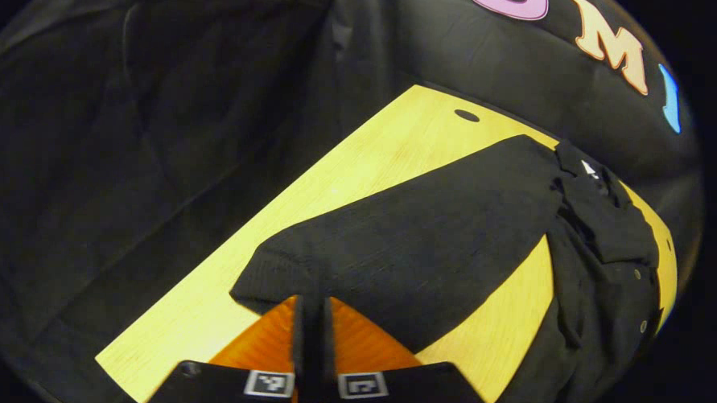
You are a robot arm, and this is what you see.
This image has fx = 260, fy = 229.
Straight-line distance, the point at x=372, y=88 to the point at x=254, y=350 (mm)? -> 864 mm
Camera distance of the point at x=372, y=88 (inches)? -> 30.6 in from the camera.
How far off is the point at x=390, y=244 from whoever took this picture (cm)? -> Approximately 17.4 cm.
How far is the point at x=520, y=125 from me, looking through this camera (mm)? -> Around 498 mm.
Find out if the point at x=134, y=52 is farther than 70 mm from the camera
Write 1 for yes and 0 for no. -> 1
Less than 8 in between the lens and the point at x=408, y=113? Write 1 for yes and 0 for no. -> 0
